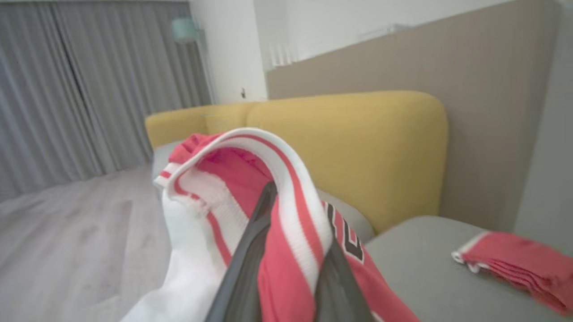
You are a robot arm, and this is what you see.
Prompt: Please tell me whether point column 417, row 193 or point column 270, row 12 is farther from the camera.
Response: Point column 270, row 12.

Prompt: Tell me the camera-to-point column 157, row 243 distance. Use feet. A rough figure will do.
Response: Around 4 ft.

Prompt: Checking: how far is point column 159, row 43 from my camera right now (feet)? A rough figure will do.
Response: Around 9 ft.

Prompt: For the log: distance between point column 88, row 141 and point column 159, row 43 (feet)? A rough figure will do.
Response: Around 5 ft.

